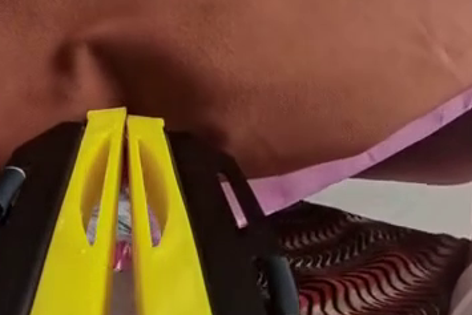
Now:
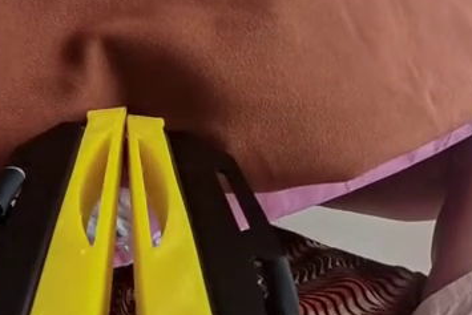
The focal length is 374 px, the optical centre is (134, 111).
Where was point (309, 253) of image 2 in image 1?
[350, 228]
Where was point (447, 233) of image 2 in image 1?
out of view
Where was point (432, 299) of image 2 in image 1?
out of view
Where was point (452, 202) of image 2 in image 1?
out of view
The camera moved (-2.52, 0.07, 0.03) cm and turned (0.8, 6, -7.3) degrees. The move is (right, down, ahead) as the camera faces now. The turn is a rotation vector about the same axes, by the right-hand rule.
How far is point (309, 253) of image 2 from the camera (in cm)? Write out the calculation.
Match in image 1: (350, 228)
Lens distortion: too large to triangulate
Depth by eye ≈ 52.5 cm
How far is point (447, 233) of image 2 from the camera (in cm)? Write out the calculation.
Match in image 1: out of view, so can't triangulate
Depth by eye ≈ 35.4 cm
